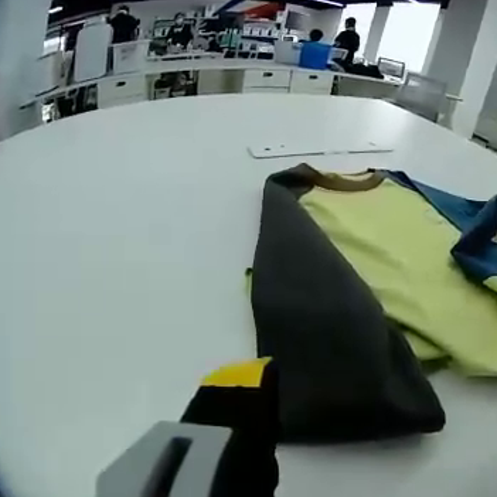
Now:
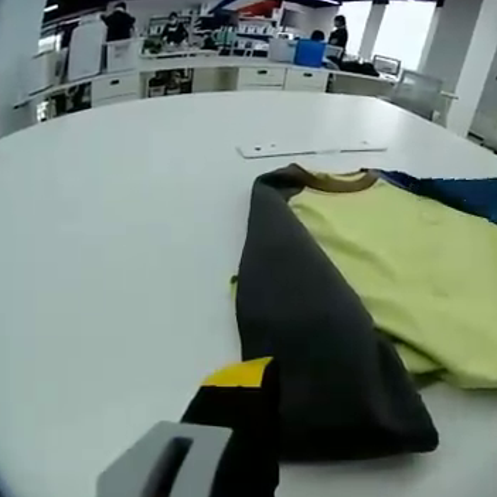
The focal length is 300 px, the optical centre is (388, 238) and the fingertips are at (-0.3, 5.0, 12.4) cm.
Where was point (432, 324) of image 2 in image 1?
[439, 315]
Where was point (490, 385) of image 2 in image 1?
[494, 374]
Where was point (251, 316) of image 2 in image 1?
[267, 305]
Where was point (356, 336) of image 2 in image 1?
[368, 324]
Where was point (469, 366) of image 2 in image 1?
[474, 355]
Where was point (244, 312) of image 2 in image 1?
[259, 302]
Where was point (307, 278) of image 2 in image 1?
[322, 270]
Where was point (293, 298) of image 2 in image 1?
[308, 289]
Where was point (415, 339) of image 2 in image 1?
[423, 327]
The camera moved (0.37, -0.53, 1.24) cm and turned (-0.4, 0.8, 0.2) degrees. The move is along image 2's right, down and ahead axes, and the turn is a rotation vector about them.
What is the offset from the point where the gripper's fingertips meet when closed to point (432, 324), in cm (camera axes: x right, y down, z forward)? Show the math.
In image 1: (439, 315)
Lens distortion: small
Corrected for the turn = (439, 315) rotated by (0.4, -0.8, -0.2) degrees = (435, 312)
Disparity in y = 312 - 324 = -12 px
Pixels from centre = 312 - 238 = 74 px
Depth = (focal length × move down - pixels from centre × move ahead) / disparity = (300 × (-0.53) - 74 × 1.24) / (-12) = (-159 - 91.76) / (-12) = -250.76 / (-12) = 20.9 cm
Right of the camera ≈ 3.2 cm
Down from the camera ≈ 6.3 cm
From the fingertips = (right, down, depth) - fingertips = (3.2, 6.3, 20.9) - (-0.3, 5.0, 12.4) = (3.5, 1.3, 8.5) cm
Is that point where the fingertips would close? no
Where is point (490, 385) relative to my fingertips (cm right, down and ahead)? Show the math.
In image 1: (494, 374)
Lens distortion: too large to triangulate
Estimated depth ≈ 17.7 cm
Right of the camera ≈ 6.9 cm
Down from the camera ≈ 10.0 cm
From the fingertips = (right, down, depth) - fingertips = (6.9, 10.0, 17.7) - (-0.3, 5.0, 12.4) = (7.2, 5.0, 5.3) cm
Is that point where the fingertips would close? no
